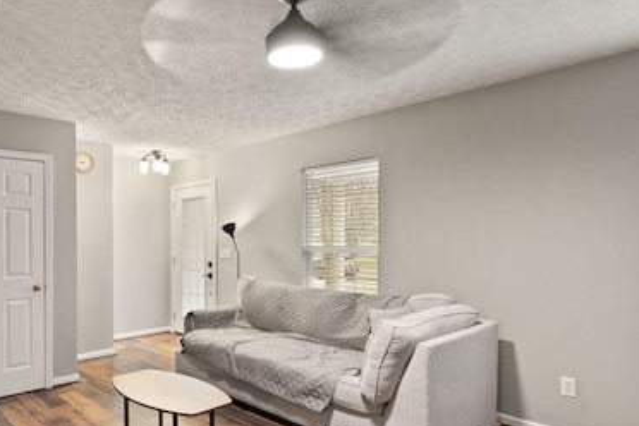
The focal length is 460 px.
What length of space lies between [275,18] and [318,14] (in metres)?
0.21

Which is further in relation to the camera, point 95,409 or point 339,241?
point 339,241

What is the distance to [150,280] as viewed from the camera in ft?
19.3

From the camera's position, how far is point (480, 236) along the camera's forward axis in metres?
3.62

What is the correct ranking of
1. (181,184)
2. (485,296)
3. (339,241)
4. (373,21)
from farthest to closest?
(181,184) > (339,241) > (485,296) > (373,21)

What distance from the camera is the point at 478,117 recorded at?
12.1ft

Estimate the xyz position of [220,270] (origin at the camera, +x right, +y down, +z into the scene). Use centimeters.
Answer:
(-122, 71, 546)

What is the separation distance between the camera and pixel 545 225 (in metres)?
3.37

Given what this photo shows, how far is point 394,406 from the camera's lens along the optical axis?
2.59 metres

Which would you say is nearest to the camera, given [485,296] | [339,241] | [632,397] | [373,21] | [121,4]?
[121,4]

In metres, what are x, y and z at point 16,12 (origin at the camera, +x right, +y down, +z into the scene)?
(-1.46, -0.96, 2.09)

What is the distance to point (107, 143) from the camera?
15.7ft

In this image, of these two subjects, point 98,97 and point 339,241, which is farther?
point 339,241

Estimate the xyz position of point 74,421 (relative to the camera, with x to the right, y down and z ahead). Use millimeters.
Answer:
(-1742, 1489, 2930)

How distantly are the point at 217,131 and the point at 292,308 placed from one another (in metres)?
1.91

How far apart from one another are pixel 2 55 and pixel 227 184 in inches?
120

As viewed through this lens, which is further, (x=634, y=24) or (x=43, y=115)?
(x=43, y=115)

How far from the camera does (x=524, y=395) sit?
3360mm

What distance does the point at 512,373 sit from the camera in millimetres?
3419

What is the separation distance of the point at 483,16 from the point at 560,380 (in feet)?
7.53

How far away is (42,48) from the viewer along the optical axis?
8.18 ft

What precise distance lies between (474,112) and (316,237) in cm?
177

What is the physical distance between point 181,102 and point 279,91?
78 centimetres
